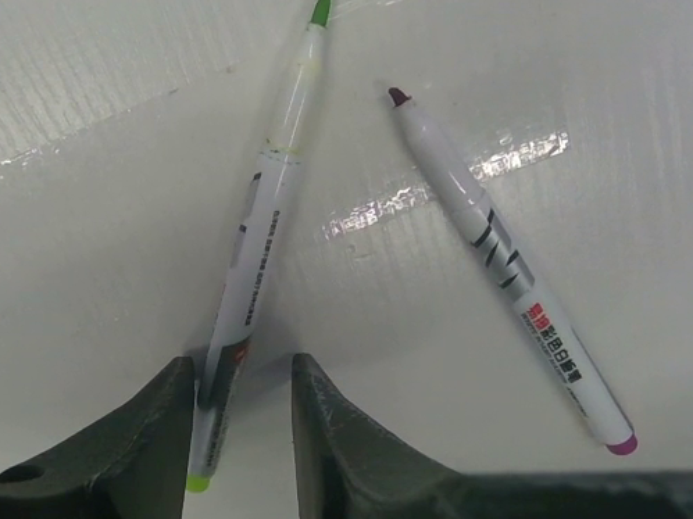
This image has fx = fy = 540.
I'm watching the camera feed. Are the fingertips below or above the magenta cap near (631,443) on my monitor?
Above
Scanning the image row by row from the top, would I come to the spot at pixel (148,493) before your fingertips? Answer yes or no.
No
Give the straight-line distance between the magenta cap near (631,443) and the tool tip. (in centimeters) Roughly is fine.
About 12 cm
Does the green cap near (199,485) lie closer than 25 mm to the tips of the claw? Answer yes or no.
No
